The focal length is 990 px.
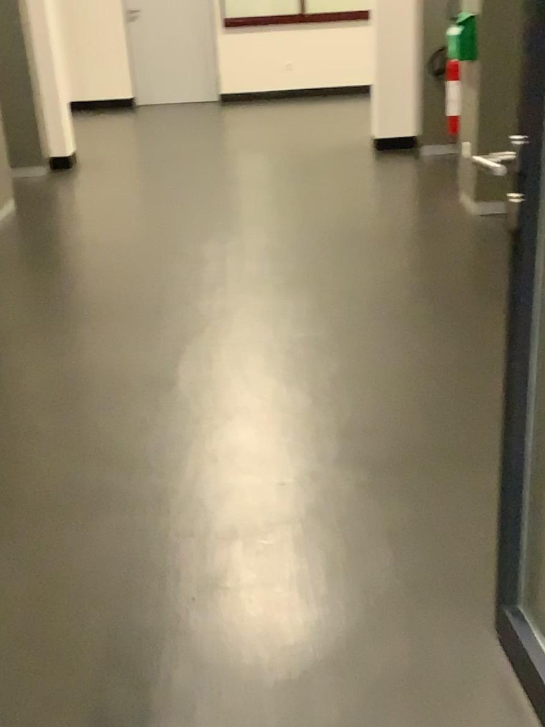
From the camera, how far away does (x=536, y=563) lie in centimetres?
208

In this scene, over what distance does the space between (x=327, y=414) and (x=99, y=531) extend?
96cm

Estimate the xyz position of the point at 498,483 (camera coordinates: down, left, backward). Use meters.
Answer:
(0.25, -0.46, -1.98)

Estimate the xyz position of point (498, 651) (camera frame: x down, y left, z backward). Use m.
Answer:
(0.62, -0.49, -2.09)

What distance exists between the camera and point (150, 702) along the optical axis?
6.67 ft

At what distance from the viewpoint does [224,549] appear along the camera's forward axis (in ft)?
8.52

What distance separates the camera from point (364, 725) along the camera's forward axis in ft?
6.33

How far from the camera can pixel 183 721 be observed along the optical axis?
1976mm

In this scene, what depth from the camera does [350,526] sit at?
266cm

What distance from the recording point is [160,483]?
296 cm

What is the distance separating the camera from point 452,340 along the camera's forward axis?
3.97m

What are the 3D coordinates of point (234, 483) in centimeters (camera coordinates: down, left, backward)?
(36, 11, -293)

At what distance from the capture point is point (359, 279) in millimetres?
4791
